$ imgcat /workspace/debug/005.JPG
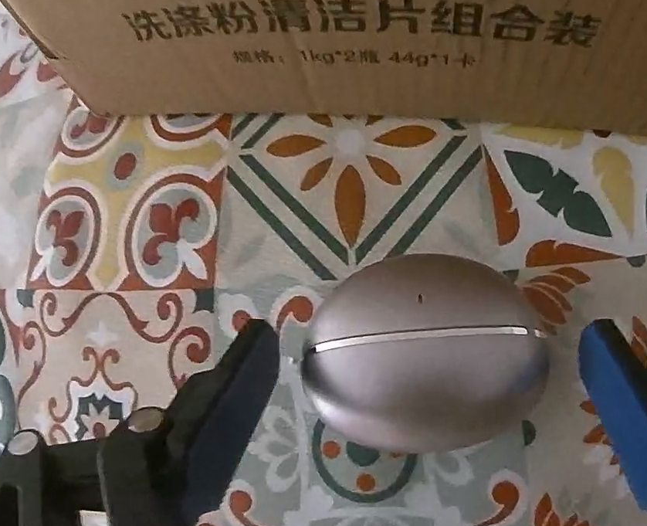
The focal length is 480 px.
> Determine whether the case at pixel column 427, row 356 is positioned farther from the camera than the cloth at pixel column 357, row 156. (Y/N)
N
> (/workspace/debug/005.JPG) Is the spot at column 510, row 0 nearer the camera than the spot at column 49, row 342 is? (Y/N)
Y
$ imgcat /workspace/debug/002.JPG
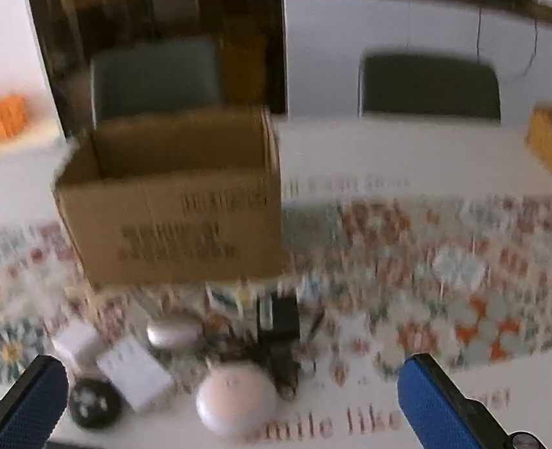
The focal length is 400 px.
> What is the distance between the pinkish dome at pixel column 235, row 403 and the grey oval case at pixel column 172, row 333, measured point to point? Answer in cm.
10.5 cm
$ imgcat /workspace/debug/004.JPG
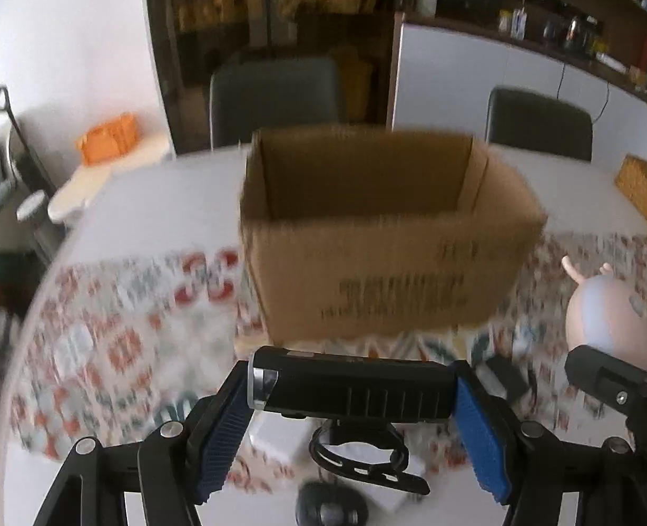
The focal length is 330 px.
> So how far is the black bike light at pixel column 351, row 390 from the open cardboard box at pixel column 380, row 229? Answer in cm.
13.3 cm
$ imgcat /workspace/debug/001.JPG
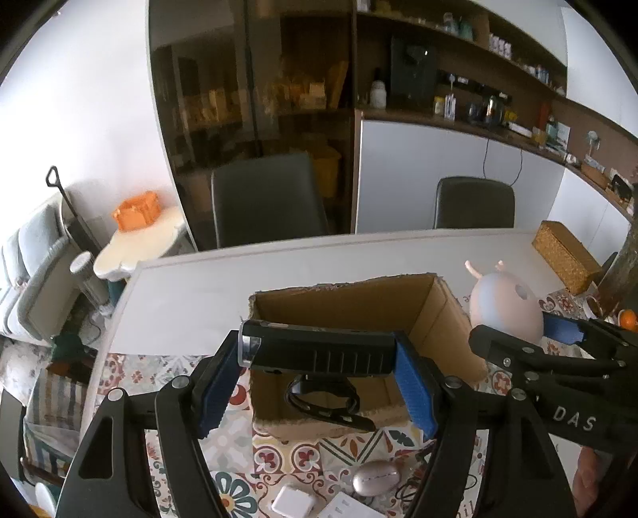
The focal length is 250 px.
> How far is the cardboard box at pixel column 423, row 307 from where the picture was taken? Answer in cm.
32.2 cm
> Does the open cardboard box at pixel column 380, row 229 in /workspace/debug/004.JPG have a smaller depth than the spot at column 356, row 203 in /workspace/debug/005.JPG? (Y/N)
N
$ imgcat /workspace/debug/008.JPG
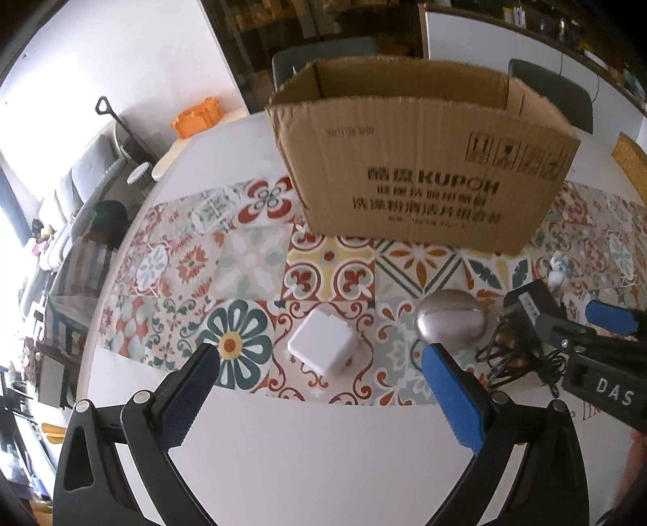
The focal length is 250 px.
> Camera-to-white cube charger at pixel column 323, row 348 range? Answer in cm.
18.1 cm
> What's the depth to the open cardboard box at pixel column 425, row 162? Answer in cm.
14.8 cm
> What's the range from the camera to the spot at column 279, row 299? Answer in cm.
24.3 cm
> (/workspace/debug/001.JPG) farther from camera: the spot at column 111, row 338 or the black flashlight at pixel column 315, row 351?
the spot at column 111, row 338
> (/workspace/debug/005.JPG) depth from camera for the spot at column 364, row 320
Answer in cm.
11.4 cm
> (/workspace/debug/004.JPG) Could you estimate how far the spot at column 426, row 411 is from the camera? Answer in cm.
9.4 cm
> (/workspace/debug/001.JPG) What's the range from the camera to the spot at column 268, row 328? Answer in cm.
10.2 cm
